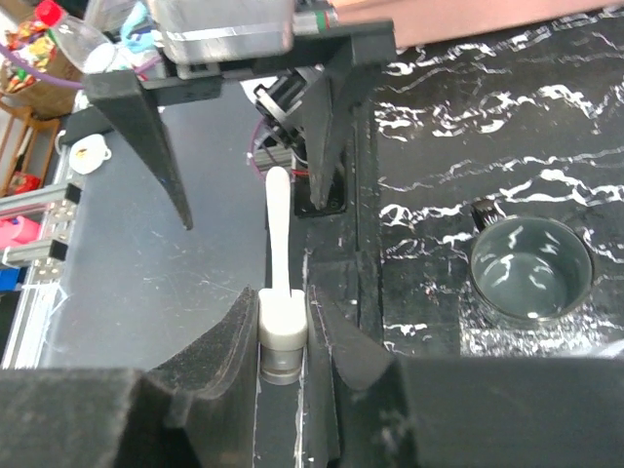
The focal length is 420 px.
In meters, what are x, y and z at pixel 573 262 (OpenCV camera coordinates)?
(0.217, 0.024, 0.360)

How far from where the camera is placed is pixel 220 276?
1.839 feet

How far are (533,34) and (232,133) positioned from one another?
42.2cm

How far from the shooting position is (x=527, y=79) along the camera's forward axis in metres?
0.507

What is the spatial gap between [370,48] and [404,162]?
0.347 meters

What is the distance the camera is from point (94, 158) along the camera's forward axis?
2.407 feet

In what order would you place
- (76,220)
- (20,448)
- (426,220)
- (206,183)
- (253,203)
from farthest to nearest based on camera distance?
(76,220) → (206,183) → (253,203) → (426,220) → (20,448)

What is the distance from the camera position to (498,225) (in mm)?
363

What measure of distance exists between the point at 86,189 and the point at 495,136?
0.661 metres

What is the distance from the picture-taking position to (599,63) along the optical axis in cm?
48.3

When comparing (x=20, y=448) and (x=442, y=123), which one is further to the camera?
(x=442, y=123)

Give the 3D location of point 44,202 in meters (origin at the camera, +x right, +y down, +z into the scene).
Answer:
(-0.487, -0.058, 0.741)

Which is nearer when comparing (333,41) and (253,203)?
(333,41)

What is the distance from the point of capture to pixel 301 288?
0.510 m

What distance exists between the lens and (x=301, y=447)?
17.35 inches

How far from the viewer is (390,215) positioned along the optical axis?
50.5 cm

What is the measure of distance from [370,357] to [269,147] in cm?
55.3

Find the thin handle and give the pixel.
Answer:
[276, 219]
